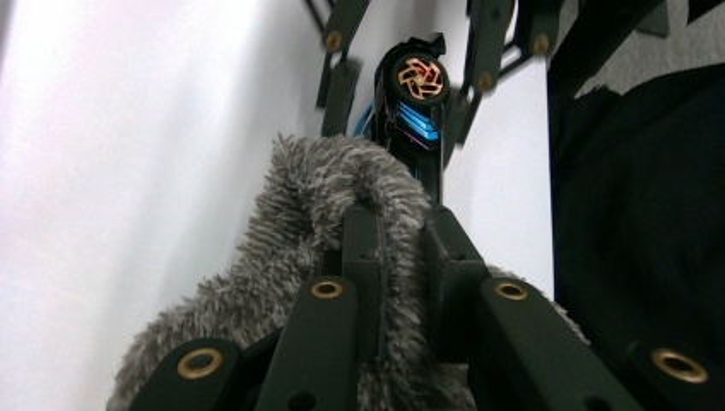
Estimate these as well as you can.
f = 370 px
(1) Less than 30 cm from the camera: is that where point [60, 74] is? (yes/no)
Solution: yes
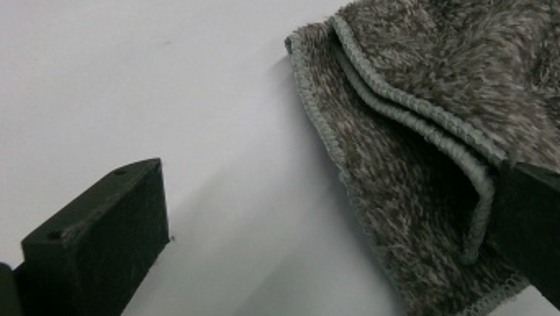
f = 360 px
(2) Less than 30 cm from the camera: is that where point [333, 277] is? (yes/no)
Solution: yes
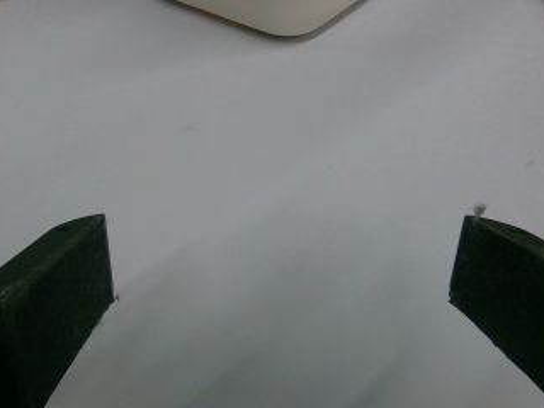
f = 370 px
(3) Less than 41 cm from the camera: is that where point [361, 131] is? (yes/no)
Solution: yes
